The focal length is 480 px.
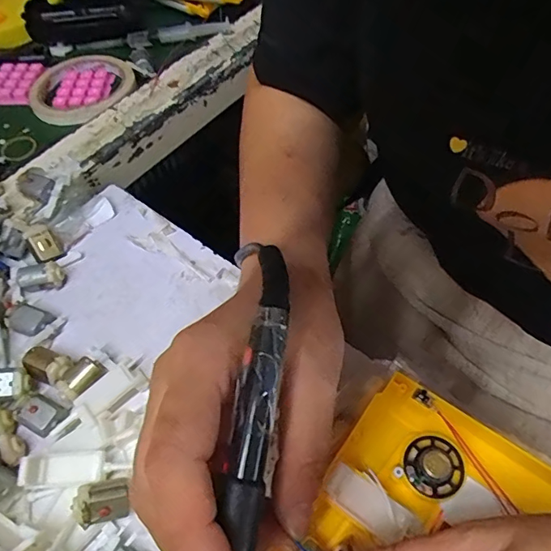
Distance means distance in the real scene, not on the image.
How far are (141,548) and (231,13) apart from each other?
1.561 feet

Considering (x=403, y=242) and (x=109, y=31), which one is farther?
(x=109, y=31)

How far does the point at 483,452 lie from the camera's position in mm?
235

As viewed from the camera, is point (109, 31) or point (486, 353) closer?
point (486, 353)

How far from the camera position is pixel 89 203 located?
0.379 m

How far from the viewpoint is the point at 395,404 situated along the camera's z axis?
24.5 centimetres

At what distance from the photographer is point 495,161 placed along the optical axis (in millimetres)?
210

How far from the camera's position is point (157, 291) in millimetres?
338

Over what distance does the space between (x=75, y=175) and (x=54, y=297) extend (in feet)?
0.343

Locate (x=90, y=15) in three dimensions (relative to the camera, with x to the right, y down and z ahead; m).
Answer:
(-0.195, -0.274, 0.503)

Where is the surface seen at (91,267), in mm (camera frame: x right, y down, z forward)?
(-135, -6, 351)

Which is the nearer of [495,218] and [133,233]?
[495,218]

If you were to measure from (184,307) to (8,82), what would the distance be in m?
0.302

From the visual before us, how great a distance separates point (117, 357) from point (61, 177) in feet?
0.520

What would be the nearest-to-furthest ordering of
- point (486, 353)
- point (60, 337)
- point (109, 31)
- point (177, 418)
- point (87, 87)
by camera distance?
1. point (177, 418)
2. point (60, 337)
3. point (486, 353)
4. point (87, 87)
5. point (109, 31)

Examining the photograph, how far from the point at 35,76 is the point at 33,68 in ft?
0.042

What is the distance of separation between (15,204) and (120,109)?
0.127m

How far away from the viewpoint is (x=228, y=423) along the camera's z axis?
0.169 metres

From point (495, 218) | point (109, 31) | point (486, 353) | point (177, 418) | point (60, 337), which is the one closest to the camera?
point (177, 418)

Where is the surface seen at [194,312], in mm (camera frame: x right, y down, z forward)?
(-57, 26, 332)

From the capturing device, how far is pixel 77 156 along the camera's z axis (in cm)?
39.3

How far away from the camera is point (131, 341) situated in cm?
31.8

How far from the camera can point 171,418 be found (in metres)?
0.155
